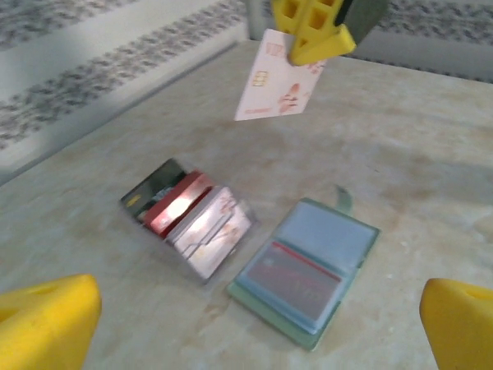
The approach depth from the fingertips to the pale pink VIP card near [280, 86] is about 142mm.
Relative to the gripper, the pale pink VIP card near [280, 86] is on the right.
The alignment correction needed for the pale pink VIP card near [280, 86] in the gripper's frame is 13mm to the right and 32mm up.
